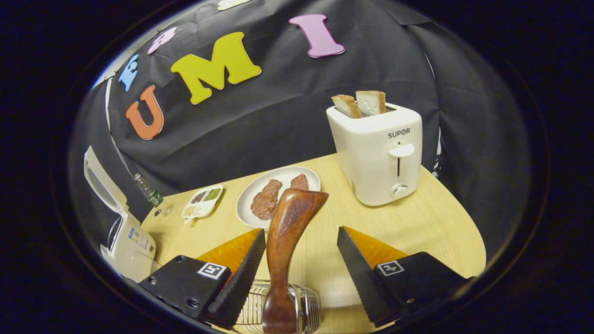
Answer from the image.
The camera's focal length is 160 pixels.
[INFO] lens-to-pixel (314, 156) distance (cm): 73.4
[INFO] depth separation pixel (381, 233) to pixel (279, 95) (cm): 37.9
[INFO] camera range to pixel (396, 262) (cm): 6.0
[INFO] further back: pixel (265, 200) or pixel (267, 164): pixel (267, 164)
